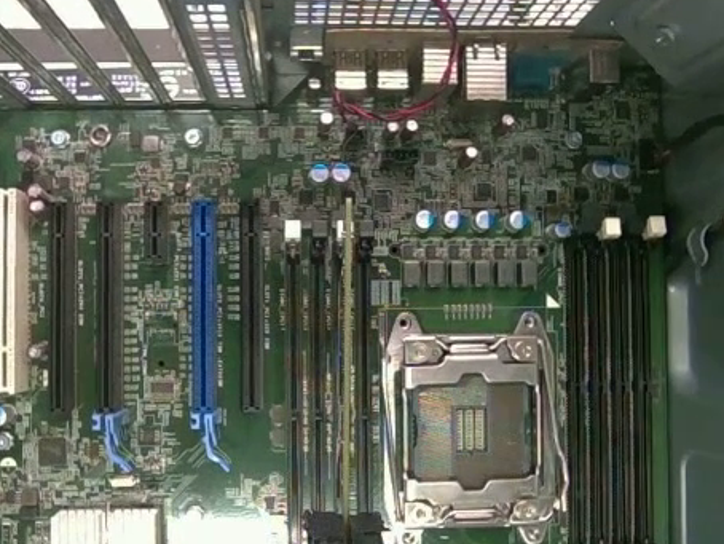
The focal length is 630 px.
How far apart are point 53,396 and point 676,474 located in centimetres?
27.7

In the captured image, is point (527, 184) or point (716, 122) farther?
point (527, 184)

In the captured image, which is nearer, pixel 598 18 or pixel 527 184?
pixel 598 18

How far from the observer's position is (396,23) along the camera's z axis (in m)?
0.25

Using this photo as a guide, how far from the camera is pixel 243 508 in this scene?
0.883ft

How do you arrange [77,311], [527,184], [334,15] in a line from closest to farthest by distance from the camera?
[334,15] → [77,311] → [527,184]

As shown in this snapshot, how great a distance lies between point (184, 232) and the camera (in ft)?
0.90

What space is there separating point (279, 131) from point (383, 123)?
0.05 m

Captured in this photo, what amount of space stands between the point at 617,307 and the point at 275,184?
0.16 metres

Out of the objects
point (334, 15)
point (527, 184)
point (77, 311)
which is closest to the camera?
point (334, 15)

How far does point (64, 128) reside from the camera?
0.896ft

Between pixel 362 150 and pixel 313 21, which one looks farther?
pixel 362 150

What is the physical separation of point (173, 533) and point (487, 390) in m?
0.15

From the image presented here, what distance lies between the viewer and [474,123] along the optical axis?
0.960 feet

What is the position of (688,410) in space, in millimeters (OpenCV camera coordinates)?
(143, 61, 284)

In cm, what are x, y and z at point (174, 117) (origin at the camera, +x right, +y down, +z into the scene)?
(-8.4, -6.9, 27.9)

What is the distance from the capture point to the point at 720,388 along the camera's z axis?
0.874 ft

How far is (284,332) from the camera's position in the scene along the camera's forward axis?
0.28 metres

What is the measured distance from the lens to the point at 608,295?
11.46 inches

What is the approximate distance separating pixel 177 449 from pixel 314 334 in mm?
79

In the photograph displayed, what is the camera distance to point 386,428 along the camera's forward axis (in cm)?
27.2

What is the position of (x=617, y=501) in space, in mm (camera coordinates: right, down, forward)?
(114, 103, 284)

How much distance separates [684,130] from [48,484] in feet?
1.04
